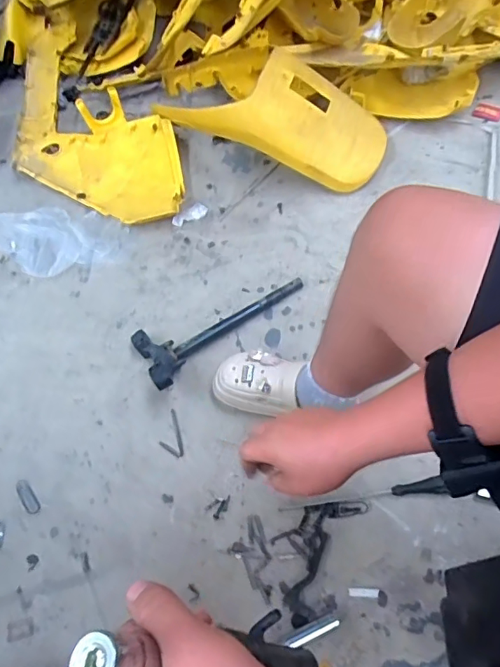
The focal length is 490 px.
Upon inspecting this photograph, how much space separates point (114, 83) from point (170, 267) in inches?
23.56

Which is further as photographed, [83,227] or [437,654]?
[83,227]

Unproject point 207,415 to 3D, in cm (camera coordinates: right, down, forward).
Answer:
(-8.3, 15.9, 94.8)

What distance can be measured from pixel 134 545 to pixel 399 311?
0.636 meters

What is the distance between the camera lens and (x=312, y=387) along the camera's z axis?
31.99 inches

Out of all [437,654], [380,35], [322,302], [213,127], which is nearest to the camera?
[437,654]

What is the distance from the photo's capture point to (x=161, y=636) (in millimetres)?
265

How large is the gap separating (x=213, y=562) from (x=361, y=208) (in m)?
0.823

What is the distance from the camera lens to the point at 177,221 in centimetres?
117.6

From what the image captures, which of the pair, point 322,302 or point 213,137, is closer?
point 322,302

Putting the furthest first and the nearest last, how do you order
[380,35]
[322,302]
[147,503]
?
[380,35], [322,302], [147,503]

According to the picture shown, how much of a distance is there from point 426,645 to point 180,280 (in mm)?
824

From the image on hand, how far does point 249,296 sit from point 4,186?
2.478 feet

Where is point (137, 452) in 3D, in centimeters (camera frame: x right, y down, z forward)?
(-21.0, 22.3, 92.0)

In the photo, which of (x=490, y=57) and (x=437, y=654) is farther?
(x=490, y=57)

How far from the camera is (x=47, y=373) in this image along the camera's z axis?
1039 millimetres

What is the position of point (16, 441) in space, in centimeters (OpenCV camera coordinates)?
(-45.7, 21.2, 97.1)

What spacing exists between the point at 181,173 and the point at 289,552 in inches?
35.40

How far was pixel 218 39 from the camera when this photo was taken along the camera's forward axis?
127.6 cm

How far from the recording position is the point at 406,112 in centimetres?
125.4

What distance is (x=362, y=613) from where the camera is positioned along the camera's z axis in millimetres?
760

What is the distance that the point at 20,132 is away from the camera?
133.9 cm

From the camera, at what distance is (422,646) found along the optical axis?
734mm
